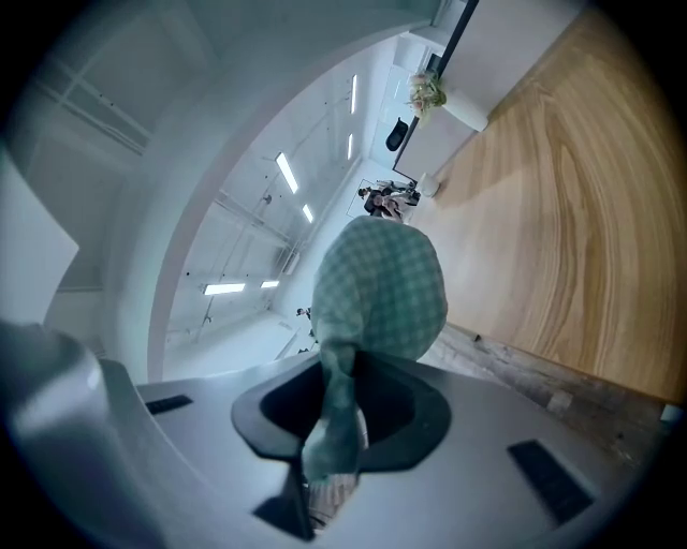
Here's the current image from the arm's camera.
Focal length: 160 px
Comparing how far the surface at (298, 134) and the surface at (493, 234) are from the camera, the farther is the surface at (298, 134).
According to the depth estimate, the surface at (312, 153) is 4.03 m from the camera.
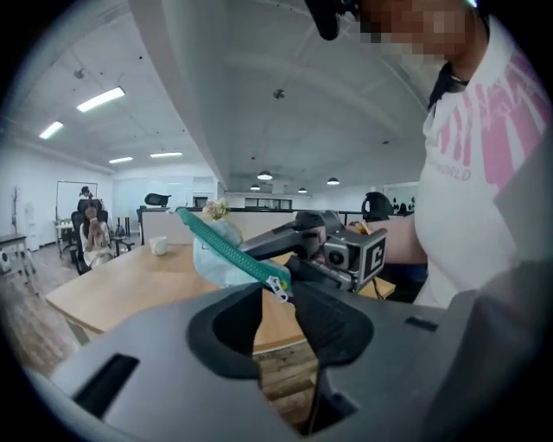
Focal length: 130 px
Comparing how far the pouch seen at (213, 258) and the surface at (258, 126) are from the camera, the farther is the surface at (258, 126).
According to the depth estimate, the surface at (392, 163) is 3.95 m from the camera.
